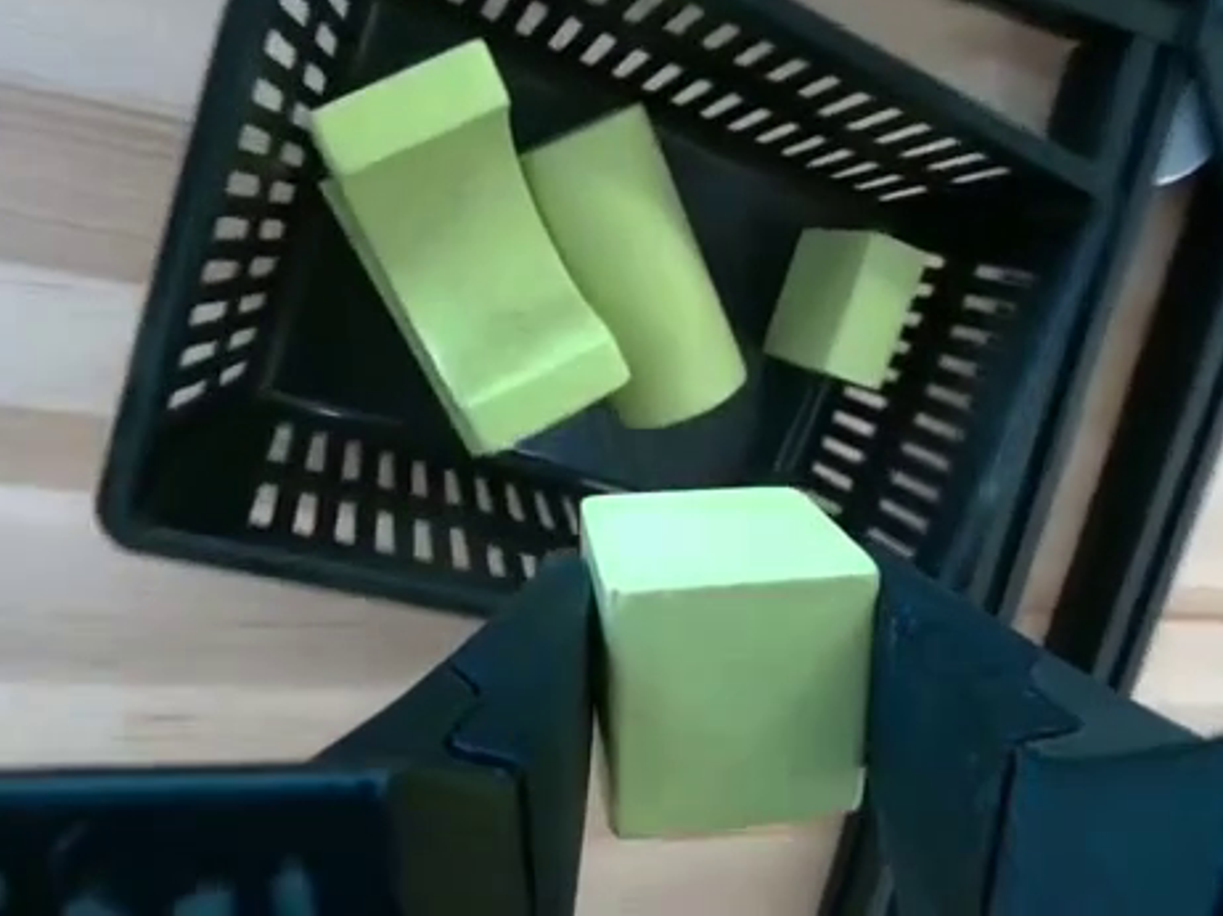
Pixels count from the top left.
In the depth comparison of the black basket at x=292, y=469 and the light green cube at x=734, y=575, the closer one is the light green cube.
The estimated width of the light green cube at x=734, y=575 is 2.7 centimetres.
